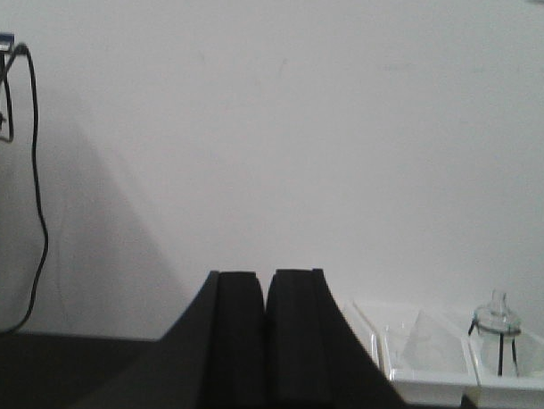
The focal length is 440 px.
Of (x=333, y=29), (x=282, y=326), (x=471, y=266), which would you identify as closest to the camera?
(x=282, y=326)

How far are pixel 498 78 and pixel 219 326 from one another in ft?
3.321

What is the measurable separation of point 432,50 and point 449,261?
1.460ft

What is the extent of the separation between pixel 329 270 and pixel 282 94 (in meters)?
0.379

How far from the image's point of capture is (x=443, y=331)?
839 millimetres

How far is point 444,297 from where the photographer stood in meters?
0.961

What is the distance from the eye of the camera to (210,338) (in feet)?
0.280

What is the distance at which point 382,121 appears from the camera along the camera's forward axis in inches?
36.24

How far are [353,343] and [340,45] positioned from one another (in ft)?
2.945

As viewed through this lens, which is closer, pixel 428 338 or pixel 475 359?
pixel 475 359

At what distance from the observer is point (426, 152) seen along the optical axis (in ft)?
3.059

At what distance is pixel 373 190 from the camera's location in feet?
3.052

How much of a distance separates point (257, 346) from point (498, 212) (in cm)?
99.1

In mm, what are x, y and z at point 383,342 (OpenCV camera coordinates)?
(189, 232, 761)

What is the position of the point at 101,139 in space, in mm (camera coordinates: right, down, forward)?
(-343, -130, 880)

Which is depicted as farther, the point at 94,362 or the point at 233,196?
the point at 233,196

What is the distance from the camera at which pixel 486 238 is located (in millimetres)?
956

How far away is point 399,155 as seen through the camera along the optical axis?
92.9 cm

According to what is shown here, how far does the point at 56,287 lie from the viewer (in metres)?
0.896

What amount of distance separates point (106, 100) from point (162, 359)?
88.7 cm

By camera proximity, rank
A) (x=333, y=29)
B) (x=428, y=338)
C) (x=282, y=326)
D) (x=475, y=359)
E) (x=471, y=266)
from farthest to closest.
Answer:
(x=471, y=266), (x=333, y=29), (x=428, y=338), (x=475, y=359), (x=282, y=326)

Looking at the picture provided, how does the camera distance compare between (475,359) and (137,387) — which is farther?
(475,359)

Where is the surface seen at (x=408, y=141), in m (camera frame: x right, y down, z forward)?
(0.287, -0.132, 0.928)
